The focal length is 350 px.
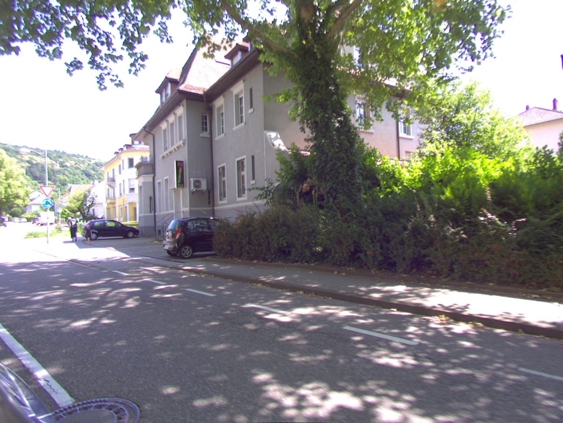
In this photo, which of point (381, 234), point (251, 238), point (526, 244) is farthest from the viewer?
point (251, 238)

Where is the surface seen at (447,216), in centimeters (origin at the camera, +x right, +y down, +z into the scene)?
(338, 11, 702)

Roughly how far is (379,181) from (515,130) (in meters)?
7.62

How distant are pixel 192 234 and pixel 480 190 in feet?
32.8

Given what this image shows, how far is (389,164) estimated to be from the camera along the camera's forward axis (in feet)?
41.6

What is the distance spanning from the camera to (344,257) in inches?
324

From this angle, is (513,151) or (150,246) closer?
(513,151)

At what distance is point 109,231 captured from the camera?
26277 millimetres

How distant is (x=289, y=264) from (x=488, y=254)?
481 centimetres

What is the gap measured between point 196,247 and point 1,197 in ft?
212

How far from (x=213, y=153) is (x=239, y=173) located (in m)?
3.40

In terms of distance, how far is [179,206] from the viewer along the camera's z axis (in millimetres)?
23119

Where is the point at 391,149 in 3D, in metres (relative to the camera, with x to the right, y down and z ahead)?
(6.63, -3.63, 20.84)

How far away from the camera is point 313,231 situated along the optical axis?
29.7ft

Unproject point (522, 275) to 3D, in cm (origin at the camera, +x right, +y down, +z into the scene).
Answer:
(418, 108, 594)

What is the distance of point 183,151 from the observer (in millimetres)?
21456

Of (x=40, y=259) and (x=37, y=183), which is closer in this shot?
(x=40, y=259)

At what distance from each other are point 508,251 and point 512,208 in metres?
1.42

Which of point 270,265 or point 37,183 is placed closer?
point 270,265

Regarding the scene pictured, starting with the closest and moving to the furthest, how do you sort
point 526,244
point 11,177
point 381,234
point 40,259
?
1. point 526,244
2. point 381,234
3. point 40,259
4. point 11,177

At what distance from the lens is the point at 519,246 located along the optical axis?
5.99 meters

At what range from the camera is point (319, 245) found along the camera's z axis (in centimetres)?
971

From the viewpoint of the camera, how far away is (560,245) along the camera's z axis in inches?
239
